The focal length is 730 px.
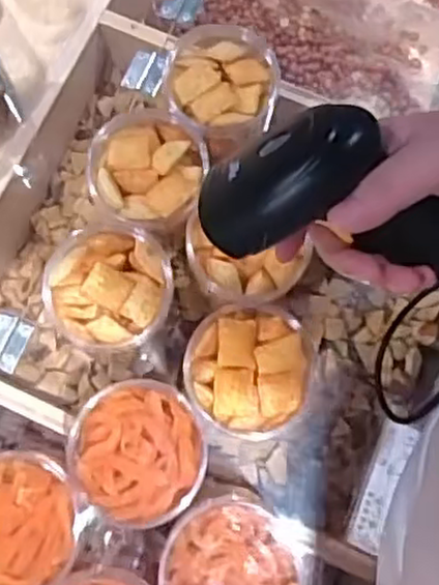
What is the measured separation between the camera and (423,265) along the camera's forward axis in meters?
0.372

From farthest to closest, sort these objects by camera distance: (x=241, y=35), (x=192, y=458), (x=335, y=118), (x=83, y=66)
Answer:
(x=83, y=66)
(x=241, y=35)
(x=192, y=458)
(x=335, y=118)

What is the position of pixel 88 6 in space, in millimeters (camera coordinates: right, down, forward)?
(-118, -258, 632)

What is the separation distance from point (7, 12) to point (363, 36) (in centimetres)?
39.6

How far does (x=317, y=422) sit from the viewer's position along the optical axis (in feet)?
2.144

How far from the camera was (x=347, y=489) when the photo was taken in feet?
2.170

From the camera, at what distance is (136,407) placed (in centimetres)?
48.5

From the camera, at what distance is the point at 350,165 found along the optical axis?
33.6 centimetres

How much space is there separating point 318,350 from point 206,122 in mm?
246

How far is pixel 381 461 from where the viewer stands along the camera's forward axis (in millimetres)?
572

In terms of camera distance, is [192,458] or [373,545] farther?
[373,545]

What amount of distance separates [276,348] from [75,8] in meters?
0.364

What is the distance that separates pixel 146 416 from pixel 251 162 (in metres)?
0.203

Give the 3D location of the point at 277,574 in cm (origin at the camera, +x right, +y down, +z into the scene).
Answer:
(3.4, 16.4, 46.9)

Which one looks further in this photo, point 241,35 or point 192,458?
point 241,35

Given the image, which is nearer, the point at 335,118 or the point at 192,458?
the point at 335,118

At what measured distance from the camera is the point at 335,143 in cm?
33.3

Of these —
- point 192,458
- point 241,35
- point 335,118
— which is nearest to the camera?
point 335,118

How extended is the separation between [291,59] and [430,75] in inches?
6.08

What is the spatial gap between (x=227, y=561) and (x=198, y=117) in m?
0.289

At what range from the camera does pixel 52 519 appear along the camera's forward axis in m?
0.467

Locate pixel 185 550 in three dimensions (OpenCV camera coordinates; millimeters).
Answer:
(-21, 153, 472)

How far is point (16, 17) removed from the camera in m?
0.631
